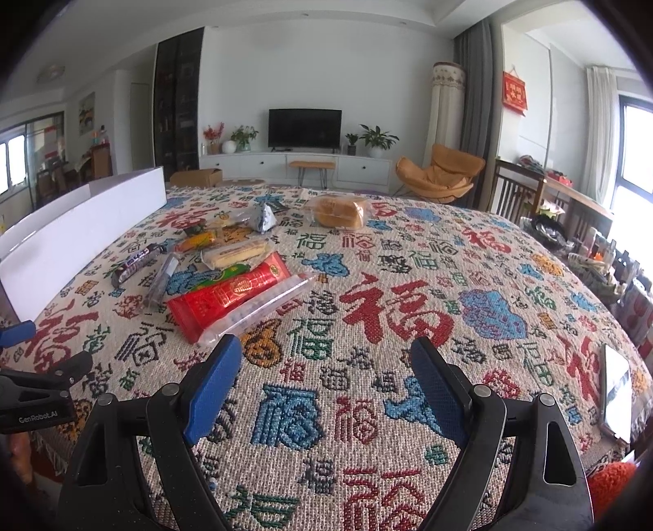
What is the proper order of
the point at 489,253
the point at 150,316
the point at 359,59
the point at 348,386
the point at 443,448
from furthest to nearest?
1. the point at 359,59
2. the point at 489,253
3. the point at 150,316
4. the point at 348,386
5. the point at 443,448

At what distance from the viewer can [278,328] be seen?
23.0 centimetres

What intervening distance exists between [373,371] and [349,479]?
93 millimetres

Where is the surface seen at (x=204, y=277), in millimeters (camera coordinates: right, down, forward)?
(-147, 7, 291)

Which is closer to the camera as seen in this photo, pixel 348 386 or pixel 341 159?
pixel 348 386

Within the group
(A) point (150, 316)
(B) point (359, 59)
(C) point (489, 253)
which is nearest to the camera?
(A) point (150, 316)

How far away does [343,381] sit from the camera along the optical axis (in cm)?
18.4

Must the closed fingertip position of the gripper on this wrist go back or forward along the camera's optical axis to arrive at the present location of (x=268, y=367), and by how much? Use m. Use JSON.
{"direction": "forward", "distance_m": 0.061}

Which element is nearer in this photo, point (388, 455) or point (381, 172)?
point (388, 455)

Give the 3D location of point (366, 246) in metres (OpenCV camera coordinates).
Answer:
(0.069, -0.040, 0.393)

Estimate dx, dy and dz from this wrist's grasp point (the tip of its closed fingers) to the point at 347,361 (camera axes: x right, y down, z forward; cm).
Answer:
(1.9, 3.8, 7.2)

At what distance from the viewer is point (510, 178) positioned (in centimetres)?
171.0

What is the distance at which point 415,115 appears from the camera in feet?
8.095

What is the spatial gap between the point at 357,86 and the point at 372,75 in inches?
9.87

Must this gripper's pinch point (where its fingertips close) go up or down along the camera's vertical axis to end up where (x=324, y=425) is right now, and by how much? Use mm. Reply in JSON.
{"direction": "down", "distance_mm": 68}

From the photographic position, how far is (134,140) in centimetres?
285.5

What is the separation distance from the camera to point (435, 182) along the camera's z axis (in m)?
2.053

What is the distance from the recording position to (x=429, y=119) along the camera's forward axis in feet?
8.093

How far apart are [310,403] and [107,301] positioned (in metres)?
0.274

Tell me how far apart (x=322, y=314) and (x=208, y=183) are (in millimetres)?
2984

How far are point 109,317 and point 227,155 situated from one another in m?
3.151

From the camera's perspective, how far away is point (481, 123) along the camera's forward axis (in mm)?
1855

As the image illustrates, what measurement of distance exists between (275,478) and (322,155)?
2.976 metres

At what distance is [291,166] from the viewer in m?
2.751

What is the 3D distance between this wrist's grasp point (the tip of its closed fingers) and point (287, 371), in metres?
0.079

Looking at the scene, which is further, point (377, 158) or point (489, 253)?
point (377, 158)

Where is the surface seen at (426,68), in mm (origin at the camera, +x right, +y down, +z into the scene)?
(1250, -2447, 2123)
